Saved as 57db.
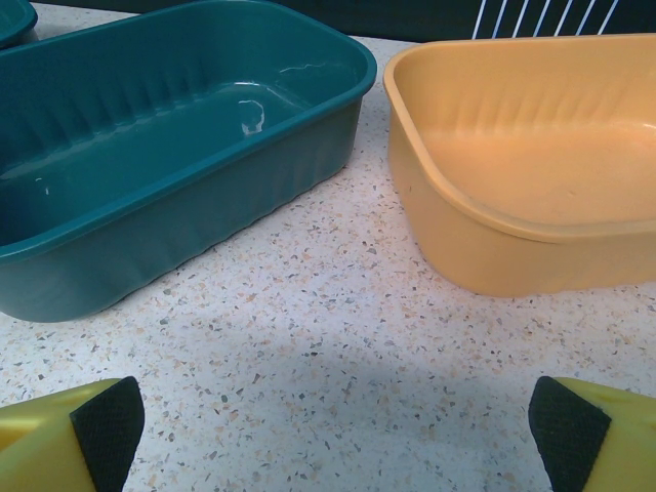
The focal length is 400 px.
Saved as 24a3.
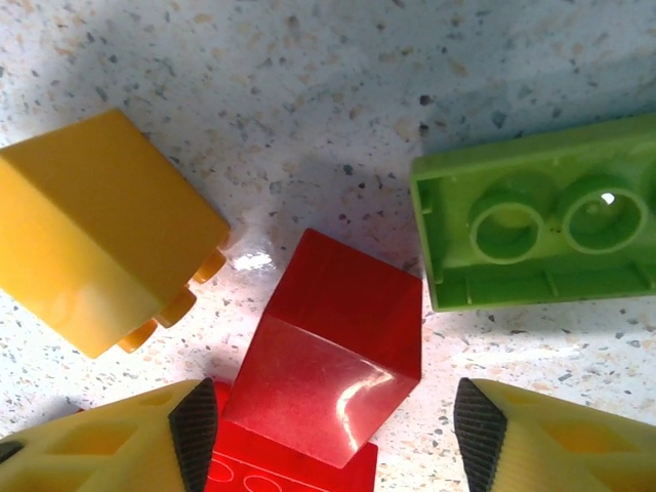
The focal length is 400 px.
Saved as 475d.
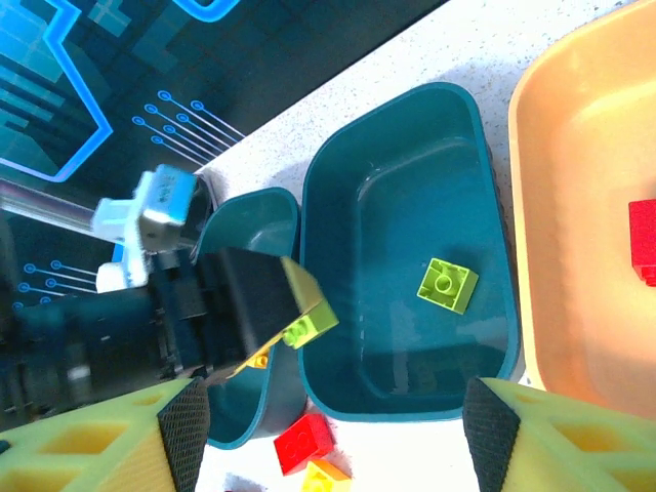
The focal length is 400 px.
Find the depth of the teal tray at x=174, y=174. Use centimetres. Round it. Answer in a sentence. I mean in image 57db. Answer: The camera sees the teal tray at x=174, y=174 at a depth of 16 cm.
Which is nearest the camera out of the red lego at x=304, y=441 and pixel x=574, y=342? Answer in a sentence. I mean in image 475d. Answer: Looking at the red lego at x=304, y=441 and pixel x=574, y=342, what sits nearer the lens is pixel x=574, y=342.
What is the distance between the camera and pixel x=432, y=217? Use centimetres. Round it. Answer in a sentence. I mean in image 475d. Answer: Looking through the camera, pixel x=432, y=217 is about 34 cm away.
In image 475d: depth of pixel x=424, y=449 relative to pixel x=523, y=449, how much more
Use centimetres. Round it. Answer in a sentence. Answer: The distance from the camera to pixel x=424, y=449 exceeds that to pixel x=523, y=449 by 22 cm.
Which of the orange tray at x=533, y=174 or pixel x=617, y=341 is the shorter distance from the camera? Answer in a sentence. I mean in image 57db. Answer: Between the orange tray at x=533, y=174 and pixel x=617, y=341, the one that comes first in depth is pixel x=617, y=341.
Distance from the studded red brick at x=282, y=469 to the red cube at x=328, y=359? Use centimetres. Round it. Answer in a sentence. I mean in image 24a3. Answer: The red cube at x=328, y=359 and the studded red brick at x=282, y=469 sit about 6 cm from each other.
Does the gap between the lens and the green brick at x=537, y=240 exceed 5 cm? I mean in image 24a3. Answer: yes
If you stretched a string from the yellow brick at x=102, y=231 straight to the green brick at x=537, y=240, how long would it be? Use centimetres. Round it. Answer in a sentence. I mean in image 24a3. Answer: Taking depth into account, the yellow brick at x=102, y=231 and the green brick at x=537, y=240 are 8 cm apart.
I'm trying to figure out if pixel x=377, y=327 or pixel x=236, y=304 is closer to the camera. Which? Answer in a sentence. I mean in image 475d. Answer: Between pixel x=377, y=327 and pixel x=236, y=304, the one that comes first in depth is pixel x=236, y=304.
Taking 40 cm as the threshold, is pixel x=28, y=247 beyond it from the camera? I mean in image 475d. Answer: yes
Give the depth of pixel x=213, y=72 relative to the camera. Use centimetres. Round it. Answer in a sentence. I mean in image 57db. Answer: The distance between the lens and pixel x=213, y=72 is 31 cm.
